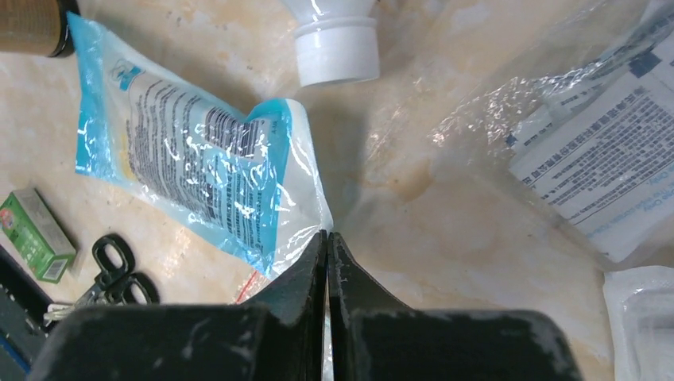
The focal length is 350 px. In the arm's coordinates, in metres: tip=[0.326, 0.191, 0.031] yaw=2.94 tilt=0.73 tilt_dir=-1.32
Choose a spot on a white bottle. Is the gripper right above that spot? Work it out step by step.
White bottle: pixel (335, 33)
Spot straight below the gripper: (341, 228)
Gap right in the image ≈ 0.012 m
Gap up in the image ≈ 0.078 m
Image right, in the arm's axes = (cos(yaw), sin(yaw)) = (cos(2.94), sin(2.94)) = (-0.980, 0.200)
Image up, in the arm's axes = (-sin(yaw), cos(yaw)) = (-0.200, -0.980)
Move = gap right * image right + gap up * image up = 0.012 * (-0.980, 0.200) + 0.078 * (-0.200, -0.980) = (-0.027, -0.074) m
New position = tip + move = (0.326, 0.191) + (-0.027, -0.074) = (0.299, 0.117) m
Length of the move = sqrt((-0.027)^2 + (-0.074)^2) = 0.079 m
Lined up (within 0.02 m)? 0.079 >= 0.02, so no
